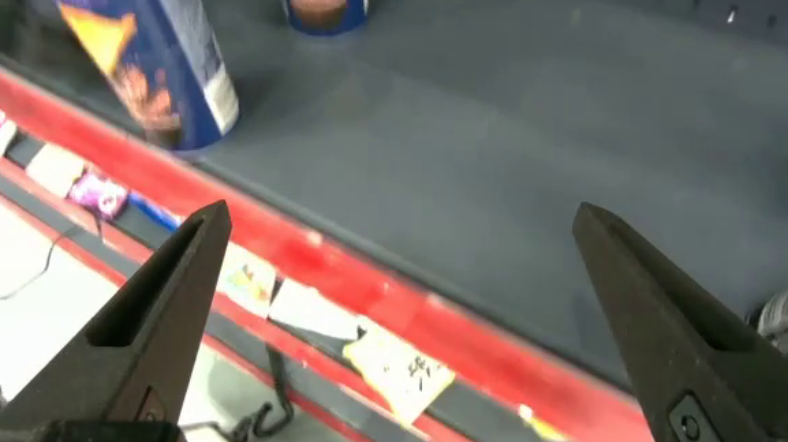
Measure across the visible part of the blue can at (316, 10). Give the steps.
Physical size ≈ 5.9 cm
Edges: (286, 10), (366, 10)
Size in pixels = 366 − 286 = 80 px
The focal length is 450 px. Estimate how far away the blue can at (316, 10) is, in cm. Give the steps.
Distance = focal length × physical size ÷ size in pixels = 450 × 5.9 ÷ 80 = 33.2 cm
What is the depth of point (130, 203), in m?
0.780
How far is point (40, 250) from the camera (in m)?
1.327
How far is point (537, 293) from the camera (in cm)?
22.8
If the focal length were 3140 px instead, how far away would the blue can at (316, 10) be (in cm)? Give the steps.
Distance = focal length × physical size ÷ size in pixels = 3140 × 5.9 ÷ 80 = 231.6 cm
